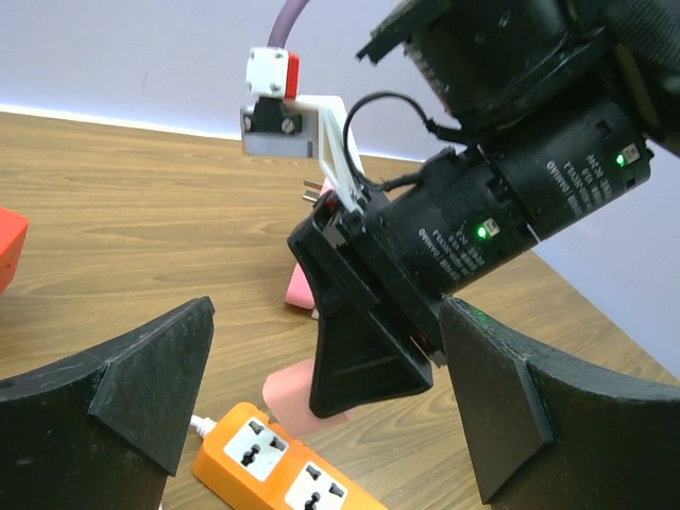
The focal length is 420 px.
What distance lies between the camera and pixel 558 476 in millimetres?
72

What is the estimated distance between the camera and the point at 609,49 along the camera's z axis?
14.5cm

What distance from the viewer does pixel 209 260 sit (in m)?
0.44

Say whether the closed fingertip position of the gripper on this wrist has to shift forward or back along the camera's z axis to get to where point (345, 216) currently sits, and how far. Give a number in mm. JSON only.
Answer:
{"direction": "forward", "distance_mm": 25}

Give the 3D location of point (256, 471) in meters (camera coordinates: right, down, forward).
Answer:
(-0.055, 0.133, 0.262)

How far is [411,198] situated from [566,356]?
0.11m

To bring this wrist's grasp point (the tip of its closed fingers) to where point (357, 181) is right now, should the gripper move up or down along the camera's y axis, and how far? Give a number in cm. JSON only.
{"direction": "up", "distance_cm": 5.5}

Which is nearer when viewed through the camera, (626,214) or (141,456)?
(141,456)

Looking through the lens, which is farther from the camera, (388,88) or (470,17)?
(388,88)

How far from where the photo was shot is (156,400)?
0.10m

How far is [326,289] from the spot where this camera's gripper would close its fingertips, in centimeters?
4.3

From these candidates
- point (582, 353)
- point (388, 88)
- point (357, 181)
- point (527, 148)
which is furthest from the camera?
point (388, 88)

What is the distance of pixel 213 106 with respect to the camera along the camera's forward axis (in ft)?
2.13

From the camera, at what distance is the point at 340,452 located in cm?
33.1

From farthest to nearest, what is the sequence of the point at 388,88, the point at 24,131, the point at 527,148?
the point at 388,88 → the point at 24,131 → the point at 527,148

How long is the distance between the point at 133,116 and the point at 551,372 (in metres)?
0.66

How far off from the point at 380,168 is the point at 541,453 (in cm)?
77.3

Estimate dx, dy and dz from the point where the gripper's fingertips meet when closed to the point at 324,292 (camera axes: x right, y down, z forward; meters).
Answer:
(-0.003, -0.002, 0.043)

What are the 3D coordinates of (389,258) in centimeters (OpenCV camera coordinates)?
(2.0, -0.1, 17.8)

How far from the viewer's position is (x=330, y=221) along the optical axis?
185mm

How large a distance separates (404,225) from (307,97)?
72 millimetres

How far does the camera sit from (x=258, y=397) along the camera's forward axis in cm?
33.9

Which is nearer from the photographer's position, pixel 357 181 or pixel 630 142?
pixel 630 142

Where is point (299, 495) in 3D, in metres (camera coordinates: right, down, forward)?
(-0.028, 0.148, 0.261)

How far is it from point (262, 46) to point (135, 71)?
0.608ft

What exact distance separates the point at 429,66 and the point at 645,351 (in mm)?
735

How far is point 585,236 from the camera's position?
75.7cm
